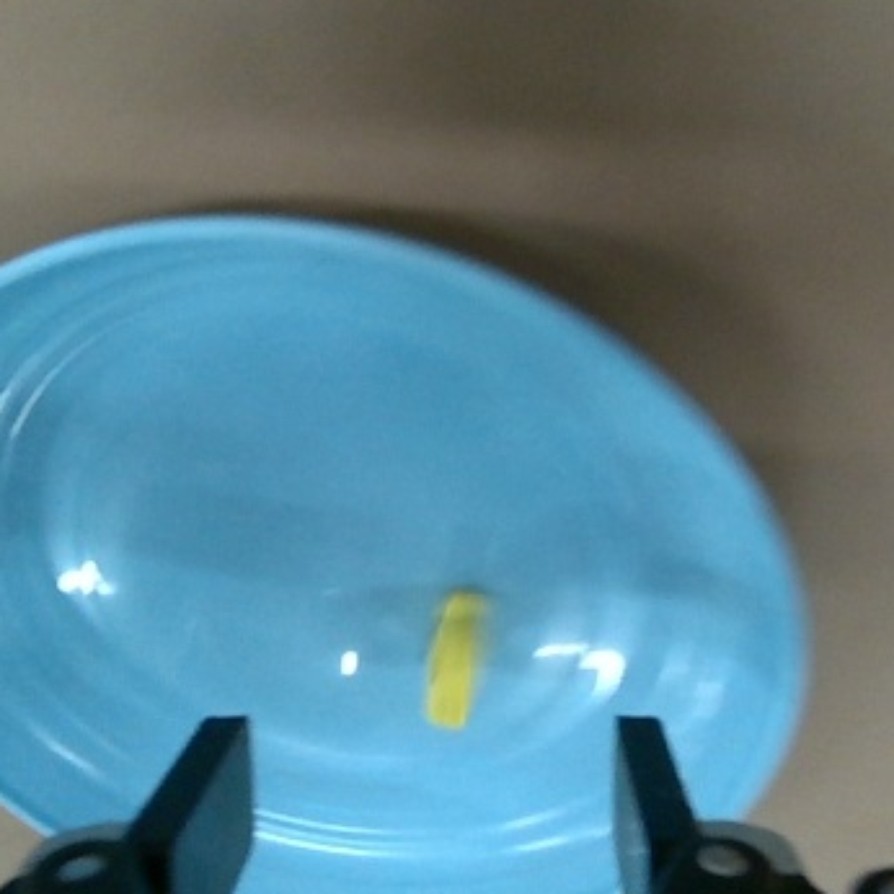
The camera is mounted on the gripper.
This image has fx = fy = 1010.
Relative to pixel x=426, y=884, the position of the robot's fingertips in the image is higher.
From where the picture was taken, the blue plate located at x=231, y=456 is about 20.7 cm away.
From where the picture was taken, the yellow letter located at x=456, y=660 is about 22.0 cm away.
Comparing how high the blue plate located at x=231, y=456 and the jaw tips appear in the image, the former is higher.
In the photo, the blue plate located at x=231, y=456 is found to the left of the gripper.
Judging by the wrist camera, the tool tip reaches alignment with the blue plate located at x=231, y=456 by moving up.
